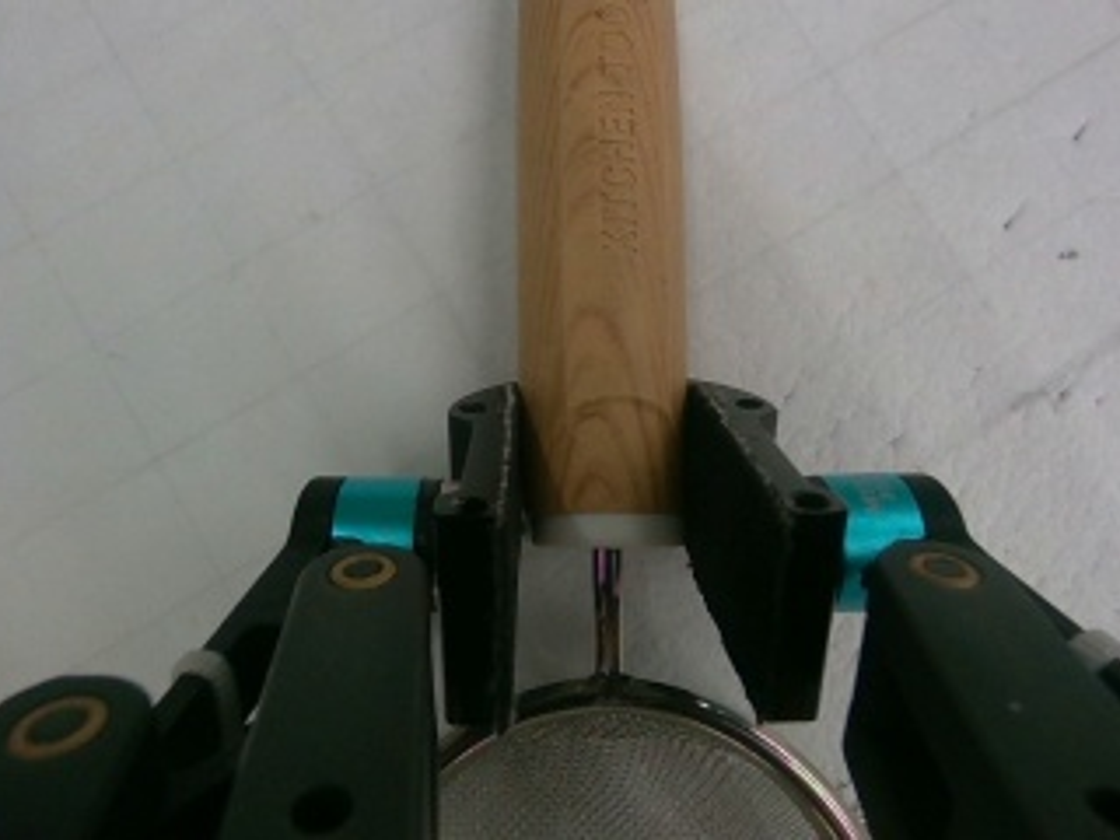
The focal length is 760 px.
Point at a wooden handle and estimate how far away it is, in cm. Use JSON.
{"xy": [600, 64], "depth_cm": 9.4}
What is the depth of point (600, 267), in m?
0.091
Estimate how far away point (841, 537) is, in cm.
6.8
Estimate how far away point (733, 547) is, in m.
0.079
